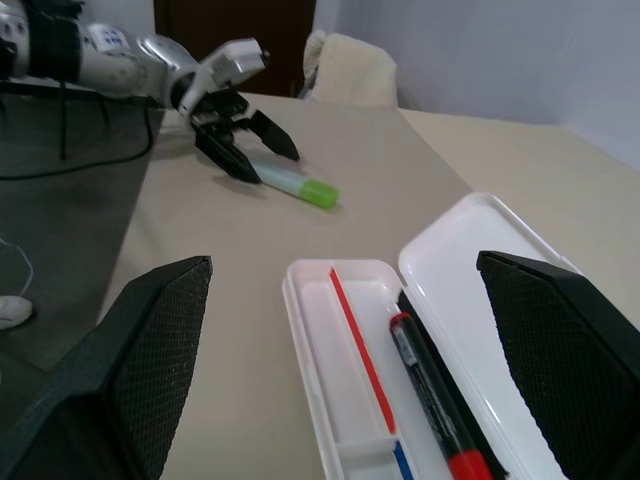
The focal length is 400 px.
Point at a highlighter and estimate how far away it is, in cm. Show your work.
Position in the image: (298, 184)
Edges: (253, 167), (337, 201)
Size in pixels = √((337 − 253)² + (201 − 167)²) = 91 px
Physical size ≈ 9.5 cm
Depth = focal length × physical size / size in pixels = 400 × 9.5 / 91 = 41.8 cm
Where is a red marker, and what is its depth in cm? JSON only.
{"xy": [435, 401], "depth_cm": 22.2}
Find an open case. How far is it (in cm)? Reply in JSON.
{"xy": [368, 300], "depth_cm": 29.9}
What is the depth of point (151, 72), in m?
0.398
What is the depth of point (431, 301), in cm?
27.9
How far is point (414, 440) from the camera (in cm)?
21.7
